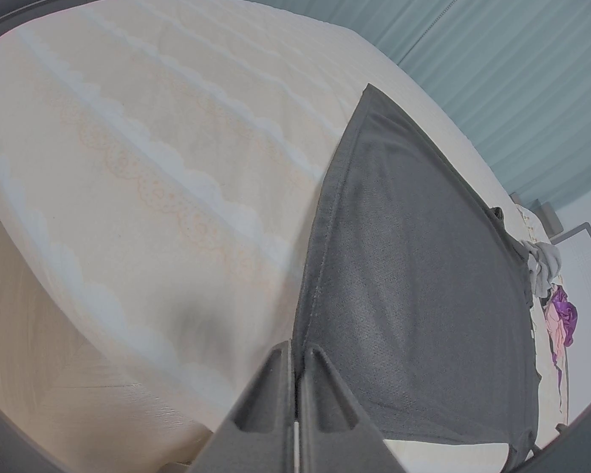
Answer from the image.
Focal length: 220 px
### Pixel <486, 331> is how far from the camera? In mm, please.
193 millimeters

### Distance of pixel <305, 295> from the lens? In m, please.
0.112 meters

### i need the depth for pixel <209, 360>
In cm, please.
8.6 centimeters

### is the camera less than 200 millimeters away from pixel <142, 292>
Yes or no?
yes

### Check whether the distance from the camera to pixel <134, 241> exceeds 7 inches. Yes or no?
no

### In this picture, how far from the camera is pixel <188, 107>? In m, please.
0.133 meters

